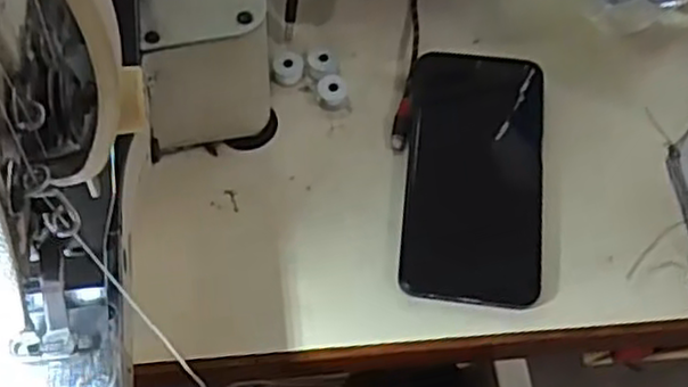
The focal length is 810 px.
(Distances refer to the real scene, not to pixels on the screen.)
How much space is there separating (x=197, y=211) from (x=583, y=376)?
86.6 cm

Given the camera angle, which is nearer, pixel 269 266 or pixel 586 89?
pixel 269 266

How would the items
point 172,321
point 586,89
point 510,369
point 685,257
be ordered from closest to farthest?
point 172,321
point 685,257
point 586,89
point 510,369

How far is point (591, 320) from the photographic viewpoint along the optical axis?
462mm

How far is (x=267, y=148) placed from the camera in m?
0.508

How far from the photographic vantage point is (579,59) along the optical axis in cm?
54.2

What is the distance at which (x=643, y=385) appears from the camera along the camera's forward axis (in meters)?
1.209

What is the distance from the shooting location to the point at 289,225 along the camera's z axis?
0.480 m

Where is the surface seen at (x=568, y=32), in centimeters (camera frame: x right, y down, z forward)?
(14.4, -10.4, 55.2)

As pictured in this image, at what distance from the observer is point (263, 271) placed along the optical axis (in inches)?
18.26

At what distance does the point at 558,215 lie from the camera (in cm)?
49.3

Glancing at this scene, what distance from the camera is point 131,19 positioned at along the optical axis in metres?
0.424

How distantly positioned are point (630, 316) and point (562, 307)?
0.122 feet

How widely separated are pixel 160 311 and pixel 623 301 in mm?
260

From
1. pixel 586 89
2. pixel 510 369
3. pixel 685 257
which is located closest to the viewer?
pixel 685 257

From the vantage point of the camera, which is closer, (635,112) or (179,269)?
(179,269)

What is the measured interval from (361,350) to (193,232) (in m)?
0.119

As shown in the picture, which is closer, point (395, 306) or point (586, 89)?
point (395, 306)

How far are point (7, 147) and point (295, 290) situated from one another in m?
0.266

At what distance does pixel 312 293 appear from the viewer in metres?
0.461

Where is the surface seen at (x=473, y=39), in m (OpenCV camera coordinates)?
(0.083, -0.100, 0.550)

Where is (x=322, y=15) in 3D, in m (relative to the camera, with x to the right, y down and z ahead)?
(-0.015, -0.121, 0.561)

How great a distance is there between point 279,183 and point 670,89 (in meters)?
0.255
